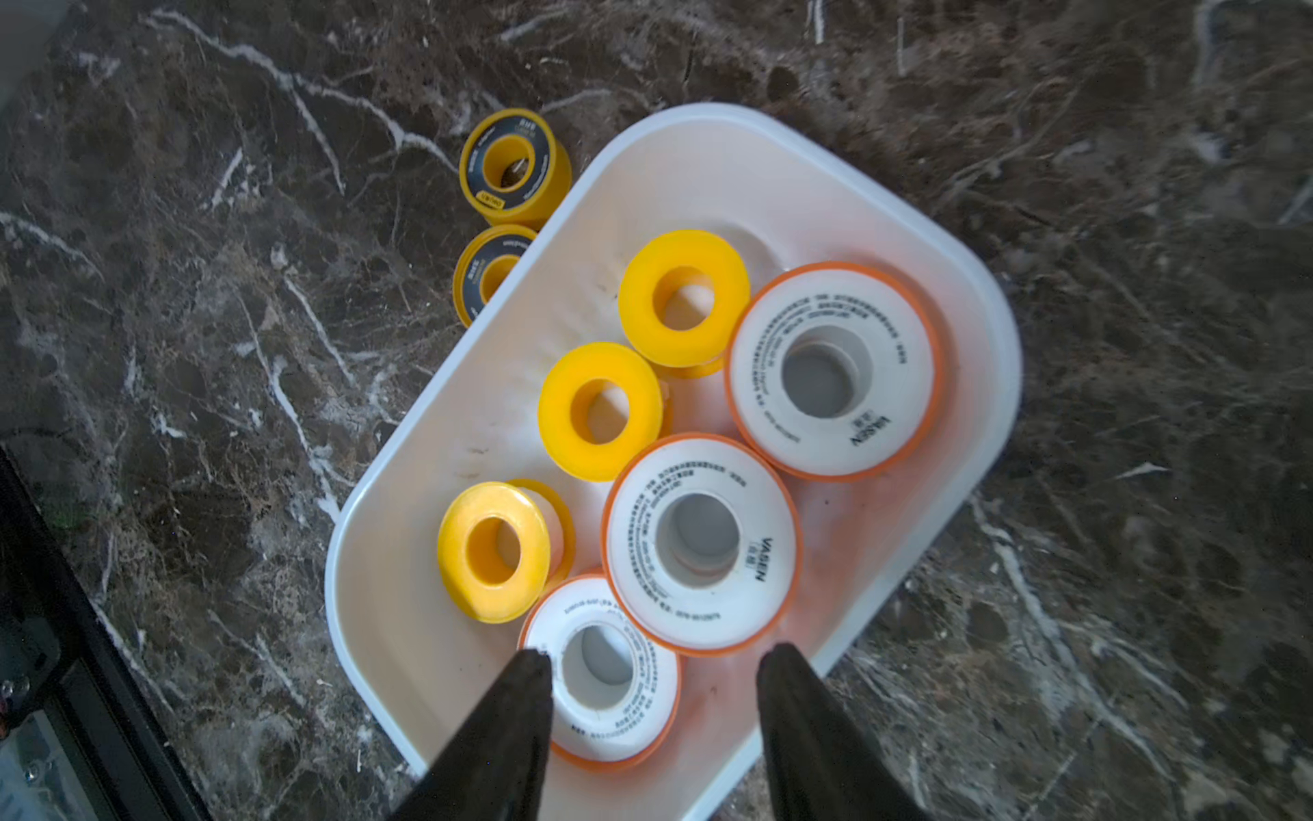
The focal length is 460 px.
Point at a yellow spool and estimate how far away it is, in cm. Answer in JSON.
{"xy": [513, 141], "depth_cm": 23.8}
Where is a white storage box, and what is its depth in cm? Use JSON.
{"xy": [708, 166], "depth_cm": 18.5}
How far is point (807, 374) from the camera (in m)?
0.173
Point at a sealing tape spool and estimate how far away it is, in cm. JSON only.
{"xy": [699, 517], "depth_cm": 17.5}
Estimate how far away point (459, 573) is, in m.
0.208
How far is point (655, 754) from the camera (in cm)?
18.3
